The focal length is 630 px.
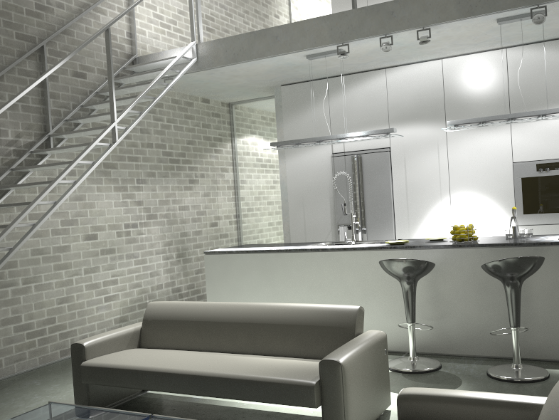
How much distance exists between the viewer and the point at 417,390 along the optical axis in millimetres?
2868

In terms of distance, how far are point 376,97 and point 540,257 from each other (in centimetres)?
359

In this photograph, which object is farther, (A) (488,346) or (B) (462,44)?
(B) (462,44)

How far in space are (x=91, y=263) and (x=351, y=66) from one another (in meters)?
3.75

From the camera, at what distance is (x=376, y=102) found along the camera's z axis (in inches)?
305

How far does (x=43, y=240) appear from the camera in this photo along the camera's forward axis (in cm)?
617

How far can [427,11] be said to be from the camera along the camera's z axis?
595 cm

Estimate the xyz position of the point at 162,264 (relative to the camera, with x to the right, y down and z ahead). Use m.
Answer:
(-1.46, 0.68, 7.83)

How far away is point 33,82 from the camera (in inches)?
198

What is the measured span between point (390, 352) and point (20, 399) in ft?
10.6

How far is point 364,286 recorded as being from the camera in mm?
5904

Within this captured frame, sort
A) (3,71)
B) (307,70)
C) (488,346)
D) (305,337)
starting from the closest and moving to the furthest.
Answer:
(305,337) < (488,346) < (3,71) < (307,70)

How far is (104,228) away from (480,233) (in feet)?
13.9

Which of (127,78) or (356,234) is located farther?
(356,234)

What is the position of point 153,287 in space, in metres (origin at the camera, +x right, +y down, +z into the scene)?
(-1.53, 0.95, 7.65)

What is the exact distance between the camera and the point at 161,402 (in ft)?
15.4

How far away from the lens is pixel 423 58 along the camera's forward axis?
290 inches

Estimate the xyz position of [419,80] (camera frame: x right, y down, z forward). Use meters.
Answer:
(1.64, -1.53, 7.51)

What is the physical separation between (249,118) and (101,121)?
2.81 metres

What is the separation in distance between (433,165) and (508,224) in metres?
1.08

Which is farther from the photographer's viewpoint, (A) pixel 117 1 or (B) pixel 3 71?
(A) pixel 117 1

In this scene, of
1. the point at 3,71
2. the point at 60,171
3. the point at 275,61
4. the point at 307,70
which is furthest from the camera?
the point at 307,70

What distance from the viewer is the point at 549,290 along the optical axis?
17.0ft
